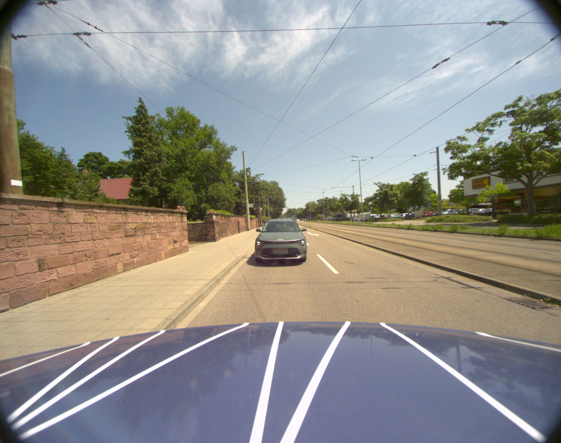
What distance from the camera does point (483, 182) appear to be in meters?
27.8

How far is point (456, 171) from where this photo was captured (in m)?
19.7

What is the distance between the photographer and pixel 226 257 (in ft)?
28.0

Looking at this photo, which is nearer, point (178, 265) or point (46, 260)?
point (46, 260)

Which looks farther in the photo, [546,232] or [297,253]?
[546,232]

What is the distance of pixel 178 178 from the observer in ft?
90.1

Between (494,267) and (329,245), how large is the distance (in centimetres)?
705

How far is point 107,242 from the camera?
518 cm

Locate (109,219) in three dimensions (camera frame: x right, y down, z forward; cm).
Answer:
(-462, -10, 528)

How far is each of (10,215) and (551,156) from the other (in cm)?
2759

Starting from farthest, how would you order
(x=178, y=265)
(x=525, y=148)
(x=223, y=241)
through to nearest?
1. (x=525, y=148)
2. (x=223, y=241)
3. (x=178, y=265)

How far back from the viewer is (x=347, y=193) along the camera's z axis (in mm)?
66630

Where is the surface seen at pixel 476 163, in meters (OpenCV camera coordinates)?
(19.66, -6.03, 19.86)

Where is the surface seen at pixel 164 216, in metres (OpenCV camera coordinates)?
(-4.62, -0.29, 7.78)

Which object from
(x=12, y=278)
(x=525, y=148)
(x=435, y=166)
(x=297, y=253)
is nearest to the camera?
(x=12, y=278)

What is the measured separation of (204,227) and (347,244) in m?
9.97

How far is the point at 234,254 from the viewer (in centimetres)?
951

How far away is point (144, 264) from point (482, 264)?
35.2 ft

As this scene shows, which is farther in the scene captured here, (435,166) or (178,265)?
(435,166)

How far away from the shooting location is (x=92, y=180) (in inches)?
866

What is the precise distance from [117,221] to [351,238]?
13193 millimetres

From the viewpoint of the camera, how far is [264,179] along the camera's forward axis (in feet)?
257

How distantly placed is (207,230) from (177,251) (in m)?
5.49
